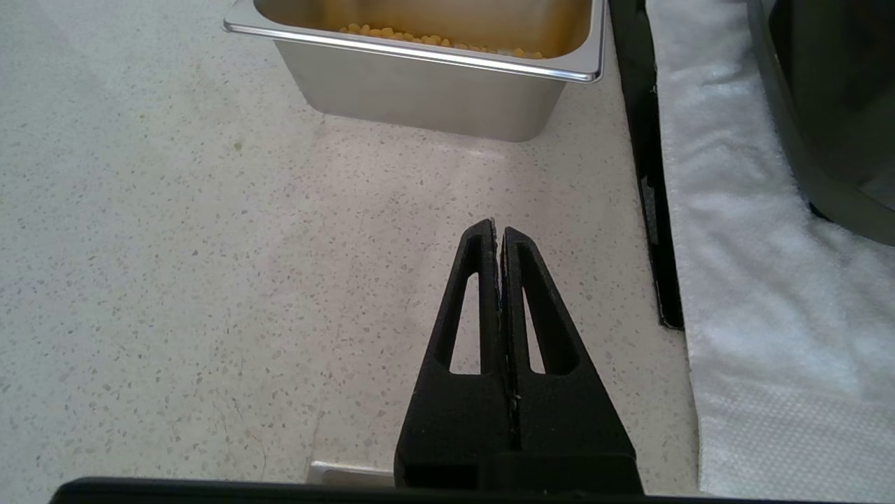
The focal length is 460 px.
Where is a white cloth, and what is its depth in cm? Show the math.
Pixel: (787, 281)
Edges: (677, 261), (866, 240)
Size in the image = sqrt((866 - 677)**2 + (261 - 240)**2) = 190 px
Physical size ~ 12.2 cm
Depth = focal length * physical size / size in the image = 460 * 12.2 / 190 = 29.5 cm
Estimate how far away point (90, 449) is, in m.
0.242
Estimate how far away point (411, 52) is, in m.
0.255
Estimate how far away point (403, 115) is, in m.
0.319
